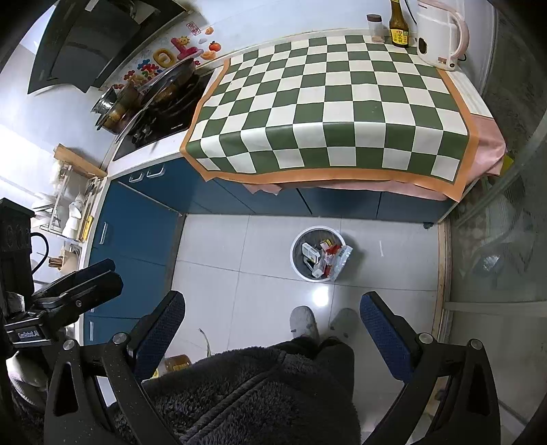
Less than 50 centimeters from the camera: is that where the surface at x=370, y=355 is? Write 1 for yes and 0 for no. 0
I want to know how far the surface at x=268, y=49 is from the camera. I need it in centimeters. Leave out the unit. 68.4
How distant is the surface at x=370, y=355 from the surface at x=268, y=49? I need it in centimeters. Leave out the unit. 157.5
What is the depth value of the surface at x=182, y=196? I need it in centimeters. Leave out the unit. 119.1
For this image, is the surface at x=127, y=268 less than 200 centimeters away from the camera? Write 1 for yes and 0 for no. 1
The surface at x=243, y=324 is how far from the camera? I need it in centimeters. Leave out the unit. 121.2
